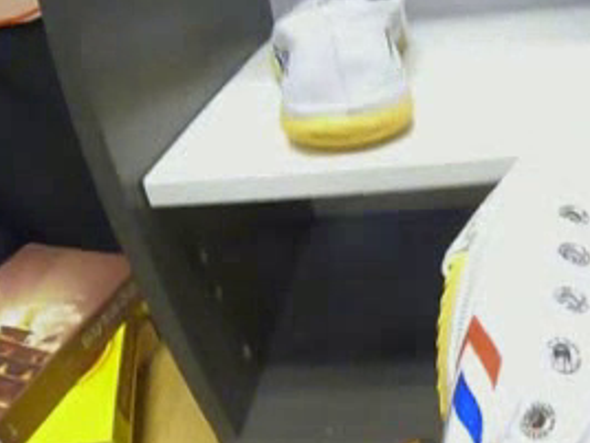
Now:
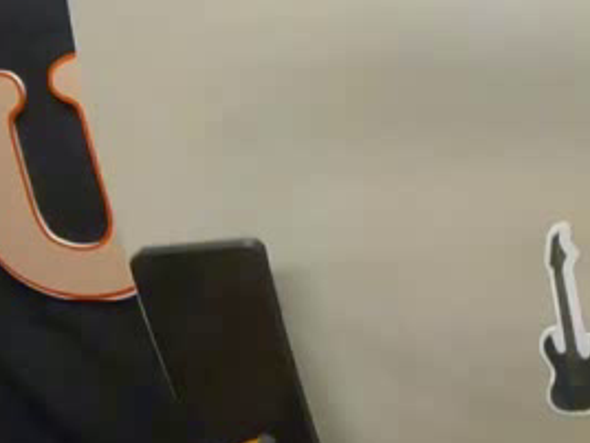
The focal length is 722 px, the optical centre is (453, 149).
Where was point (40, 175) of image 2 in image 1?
out of view
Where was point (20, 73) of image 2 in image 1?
out of view
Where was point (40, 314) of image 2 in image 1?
out of view
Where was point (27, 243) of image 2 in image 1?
out of view
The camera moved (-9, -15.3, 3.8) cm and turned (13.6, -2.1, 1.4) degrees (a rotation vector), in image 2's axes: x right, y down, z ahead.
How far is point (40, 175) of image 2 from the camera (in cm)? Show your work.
Same point in image 1: out of view, so can't triangulate
Depth ≈ 65.0 cm
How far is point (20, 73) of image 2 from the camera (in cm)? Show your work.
Same point in image 1: out of view, so can't triangulate
Depth ≈ 63.1 cm
